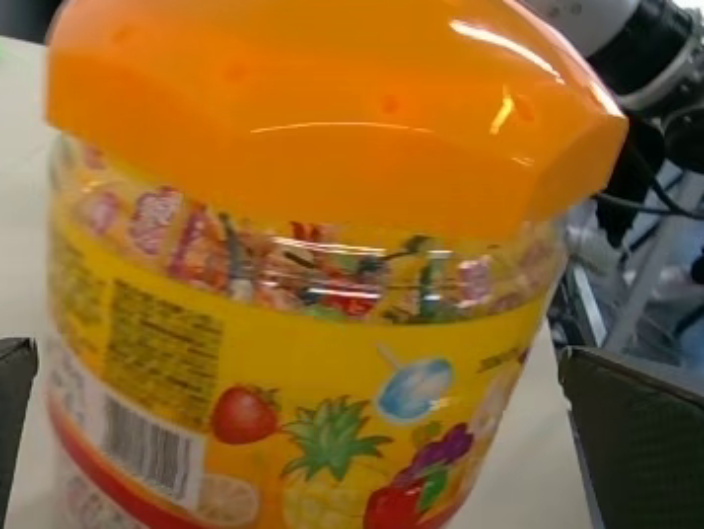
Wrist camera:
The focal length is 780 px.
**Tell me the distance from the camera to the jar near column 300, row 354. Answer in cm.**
About 15.8 cm.

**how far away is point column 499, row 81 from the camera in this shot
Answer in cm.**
About 14.9 cm.

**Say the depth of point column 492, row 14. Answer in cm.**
About 16.6 cm.

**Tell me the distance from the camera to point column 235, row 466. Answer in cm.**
About 17.2 cm.

